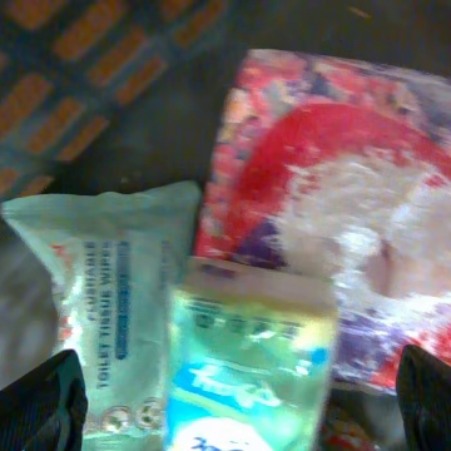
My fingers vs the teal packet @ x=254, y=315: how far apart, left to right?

right 4 mm

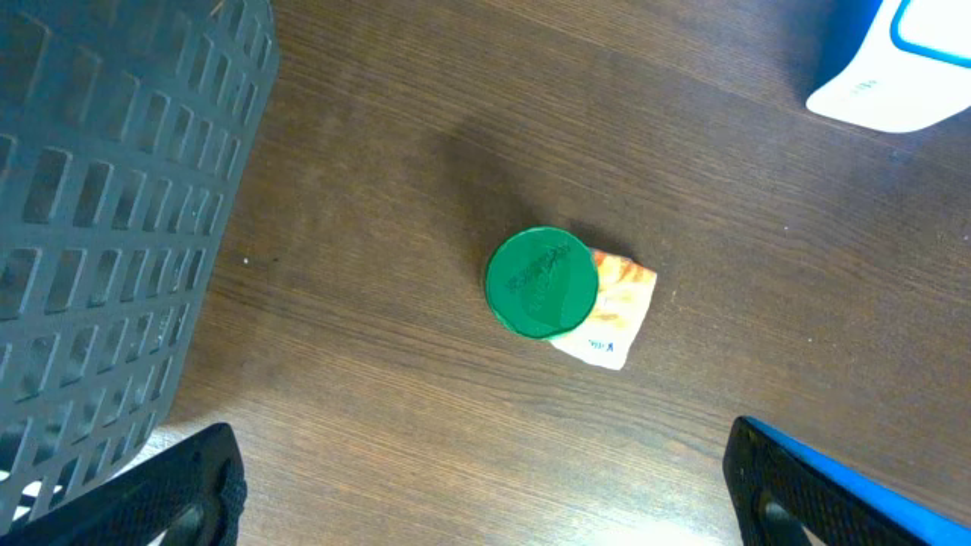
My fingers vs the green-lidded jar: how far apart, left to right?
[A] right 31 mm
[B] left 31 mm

A

